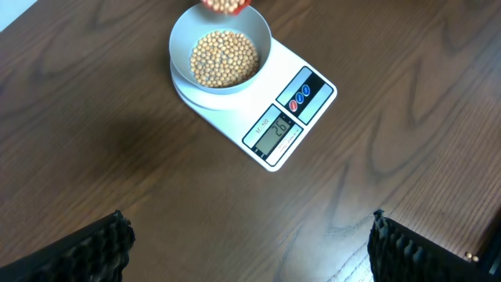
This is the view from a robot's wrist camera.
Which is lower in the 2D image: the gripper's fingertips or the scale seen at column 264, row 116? the gripper's fingertips
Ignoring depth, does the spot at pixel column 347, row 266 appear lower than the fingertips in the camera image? yes
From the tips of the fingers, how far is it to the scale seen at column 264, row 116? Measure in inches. around 10.1 inches
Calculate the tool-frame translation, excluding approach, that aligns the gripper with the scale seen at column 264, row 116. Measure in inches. 0.7 inches right / 1.9 inches down
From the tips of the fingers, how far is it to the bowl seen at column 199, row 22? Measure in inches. around 11.8 inches
